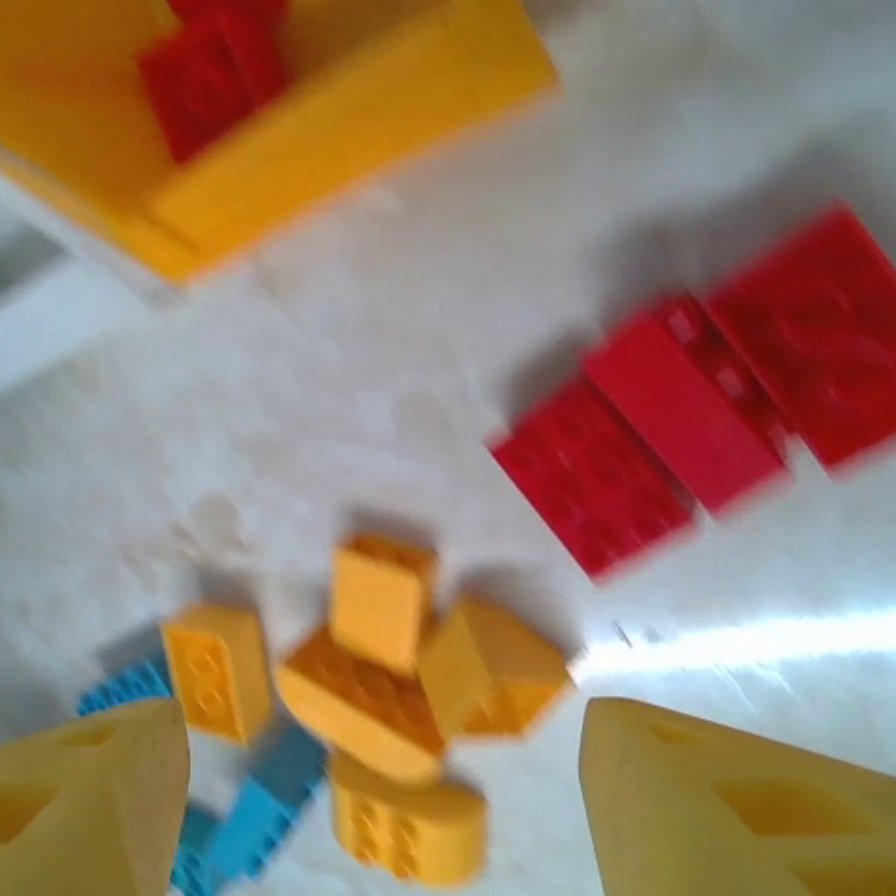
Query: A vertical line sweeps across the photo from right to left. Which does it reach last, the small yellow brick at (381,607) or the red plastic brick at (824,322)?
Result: The small yellow brick
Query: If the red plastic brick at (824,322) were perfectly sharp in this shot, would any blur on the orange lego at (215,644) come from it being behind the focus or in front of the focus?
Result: Behind the focus
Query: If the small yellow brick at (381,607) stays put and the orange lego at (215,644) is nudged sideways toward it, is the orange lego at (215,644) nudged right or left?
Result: Right
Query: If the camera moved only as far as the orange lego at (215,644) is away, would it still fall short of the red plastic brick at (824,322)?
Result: No
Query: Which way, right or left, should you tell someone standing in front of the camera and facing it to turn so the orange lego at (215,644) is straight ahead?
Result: Right
